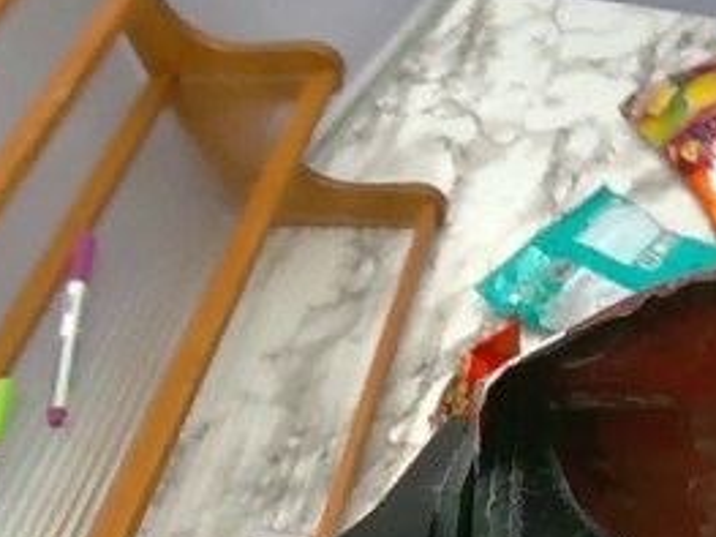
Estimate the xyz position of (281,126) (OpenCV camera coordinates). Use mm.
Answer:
(-51, -100, 781)

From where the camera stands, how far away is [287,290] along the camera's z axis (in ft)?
2.762

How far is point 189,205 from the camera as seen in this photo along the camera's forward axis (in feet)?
2.423

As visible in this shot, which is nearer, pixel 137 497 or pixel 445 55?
pixel 137 497

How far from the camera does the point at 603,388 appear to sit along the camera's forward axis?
0.126 m

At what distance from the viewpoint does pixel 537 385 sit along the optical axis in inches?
4.92

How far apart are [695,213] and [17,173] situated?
0.471m

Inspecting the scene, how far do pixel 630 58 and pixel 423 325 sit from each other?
0.320 m

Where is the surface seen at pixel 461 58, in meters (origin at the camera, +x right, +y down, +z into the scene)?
(0.096, -0.190, 0.977)

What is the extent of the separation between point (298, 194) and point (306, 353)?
13.7 cm

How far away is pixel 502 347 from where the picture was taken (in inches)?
25.06

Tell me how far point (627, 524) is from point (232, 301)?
19.41 inches

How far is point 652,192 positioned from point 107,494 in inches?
17.86

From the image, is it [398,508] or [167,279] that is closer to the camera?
[398,508]

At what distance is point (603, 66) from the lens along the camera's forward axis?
35.94 inches

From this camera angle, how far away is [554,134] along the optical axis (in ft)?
2.862

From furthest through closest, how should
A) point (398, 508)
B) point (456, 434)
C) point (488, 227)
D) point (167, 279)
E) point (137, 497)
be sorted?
point (488, 227) → point (167, 279) → point (137, 497) → point (456, 434) → point (398, 508)

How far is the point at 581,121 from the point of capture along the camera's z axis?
2.863 feet

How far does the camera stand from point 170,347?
64.1 centimetres

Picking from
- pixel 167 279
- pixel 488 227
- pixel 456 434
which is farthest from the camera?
pixel 488 227

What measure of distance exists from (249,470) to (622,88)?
17.24 inches

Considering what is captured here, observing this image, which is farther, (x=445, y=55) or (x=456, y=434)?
(x=445, y=55)

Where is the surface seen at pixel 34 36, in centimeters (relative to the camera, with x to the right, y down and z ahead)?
(-19.5, -14.1, 69.9)
